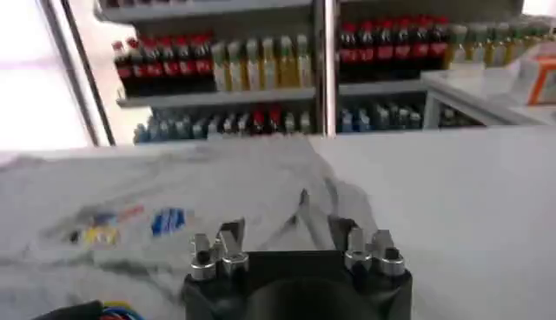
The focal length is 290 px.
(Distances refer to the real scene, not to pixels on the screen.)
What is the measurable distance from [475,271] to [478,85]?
29.81 inches

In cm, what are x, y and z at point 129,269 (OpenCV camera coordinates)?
(-13.9, 9.4, 26.0)

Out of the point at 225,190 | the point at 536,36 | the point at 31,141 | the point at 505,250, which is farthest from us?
the point at 31,141

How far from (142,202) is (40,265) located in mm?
116

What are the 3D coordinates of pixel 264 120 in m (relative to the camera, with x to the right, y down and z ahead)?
(-0.076, -0.204, 1.303)

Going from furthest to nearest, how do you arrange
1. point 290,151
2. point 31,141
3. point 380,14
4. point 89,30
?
point 31,141
point 89,30
point 380,14
point 290,151

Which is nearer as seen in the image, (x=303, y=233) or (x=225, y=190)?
(x=303, y=233)

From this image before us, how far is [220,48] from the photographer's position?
3.944 ft

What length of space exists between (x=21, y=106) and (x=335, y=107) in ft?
7.290

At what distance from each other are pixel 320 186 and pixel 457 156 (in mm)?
216

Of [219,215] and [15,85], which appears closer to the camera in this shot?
[219,215]

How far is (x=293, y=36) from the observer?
1.445m

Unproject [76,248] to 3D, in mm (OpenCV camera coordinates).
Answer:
(-206, 83, 287)

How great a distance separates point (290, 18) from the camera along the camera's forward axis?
1399 mm

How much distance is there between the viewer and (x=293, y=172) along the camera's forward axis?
0.398m

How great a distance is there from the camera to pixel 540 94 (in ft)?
1.964

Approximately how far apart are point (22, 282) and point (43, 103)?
2.306 meters

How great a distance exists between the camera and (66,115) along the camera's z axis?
200.6 centimetres

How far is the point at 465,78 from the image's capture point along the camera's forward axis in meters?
0.882

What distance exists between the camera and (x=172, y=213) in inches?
13.10

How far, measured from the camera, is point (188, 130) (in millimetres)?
1341

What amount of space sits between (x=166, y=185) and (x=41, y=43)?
2.137 meters

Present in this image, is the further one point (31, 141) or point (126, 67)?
point (31, 141)
